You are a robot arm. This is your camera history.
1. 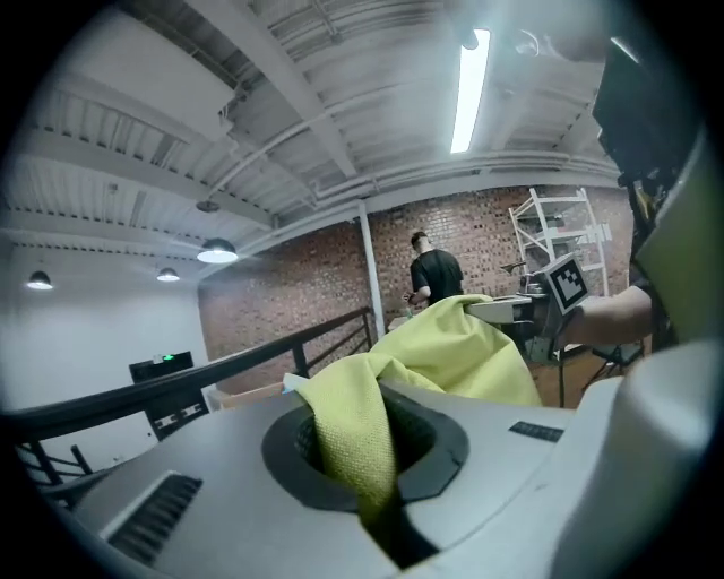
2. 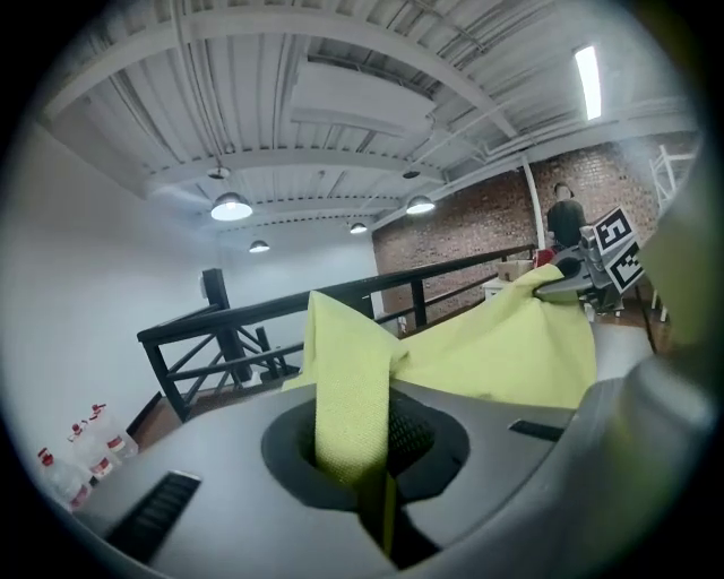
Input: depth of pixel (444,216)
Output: ~3.82 m
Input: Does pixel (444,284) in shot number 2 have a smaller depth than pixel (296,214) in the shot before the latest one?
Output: No
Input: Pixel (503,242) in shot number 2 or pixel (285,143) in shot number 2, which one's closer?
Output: Pixel (285,143) in shot number 2
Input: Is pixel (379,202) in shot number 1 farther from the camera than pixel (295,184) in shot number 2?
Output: No
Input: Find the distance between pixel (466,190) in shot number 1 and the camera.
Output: ~2.03 m
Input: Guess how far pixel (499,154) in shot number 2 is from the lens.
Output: ~1.96 m
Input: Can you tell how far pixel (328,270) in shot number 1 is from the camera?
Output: ~2.72 m
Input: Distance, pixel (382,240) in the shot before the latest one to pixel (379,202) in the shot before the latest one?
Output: ~0.59 m
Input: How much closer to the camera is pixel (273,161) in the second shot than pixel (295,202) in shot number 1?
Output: 0.88 m
